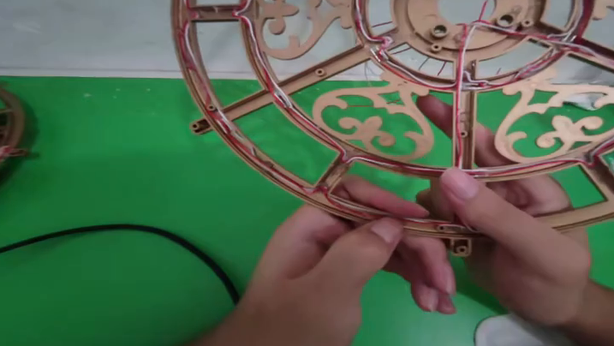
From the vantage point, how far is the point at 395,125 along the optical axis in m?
0.109

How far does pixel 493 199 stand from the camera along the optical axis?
0.094 m

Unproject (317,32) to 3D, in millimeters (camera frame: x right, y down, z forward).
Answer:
(5, -82, 112)

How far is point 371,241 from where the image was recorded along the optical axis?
0.097m

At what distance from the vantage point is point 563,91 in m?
0.083

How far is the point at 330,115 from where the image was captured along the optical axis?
11.7 cm

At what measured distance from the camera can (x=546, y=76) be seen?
0.085 meters

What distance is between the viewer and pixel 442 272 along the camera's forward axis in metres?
0.106

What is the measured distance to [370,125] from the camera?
4.42 inches

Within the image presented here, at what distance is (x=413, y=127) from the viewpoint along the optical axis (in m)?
0.106
